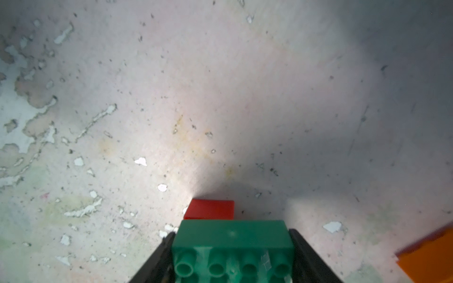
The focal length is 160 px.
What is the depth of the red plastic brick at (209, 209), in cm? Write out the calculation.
Real size ≈ 3.0 cm
Edge pixels: (187, 209), (234, 209)
Apparent size = 234 − 187 = 47 px
Depth = focal length × real size ÷ apparent size = 160 × 3.0 ÷ 47 = 10.2 cm
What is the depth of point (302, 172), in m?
0.099
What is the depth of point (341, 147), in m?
0.094
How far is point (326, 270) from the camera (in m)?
0.065
